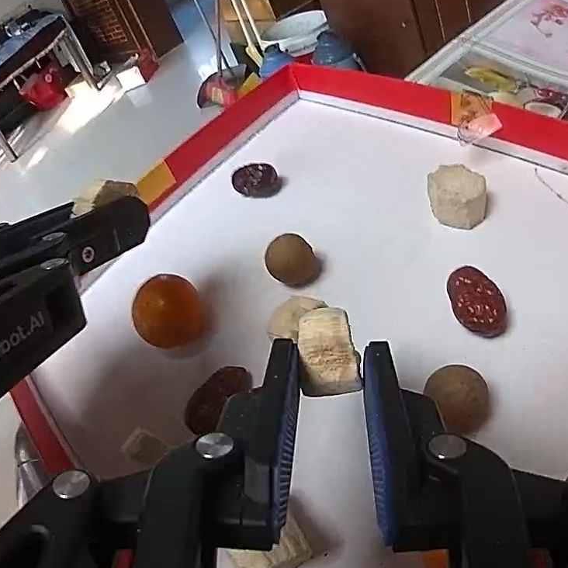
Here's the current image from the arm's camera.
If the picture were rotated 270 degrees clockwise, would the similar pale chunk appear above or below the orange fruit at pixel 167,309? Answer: above
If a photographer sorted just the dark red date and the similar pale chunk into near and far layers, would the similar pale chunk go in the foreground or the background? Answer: the foreground
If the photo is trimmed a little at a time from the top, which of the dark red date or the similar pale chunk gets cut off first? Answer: the dark red date
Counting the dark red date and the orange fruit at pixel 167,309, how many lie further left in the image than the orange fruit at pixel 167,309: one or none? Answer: none
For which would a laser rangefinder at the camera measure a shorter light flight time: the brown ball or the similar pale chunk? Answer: the similar pale chunk
